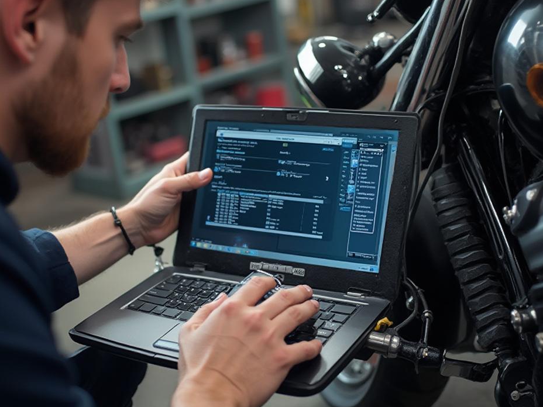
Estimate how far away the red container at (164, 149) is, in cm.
379.9
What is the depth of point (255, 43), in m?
4.422
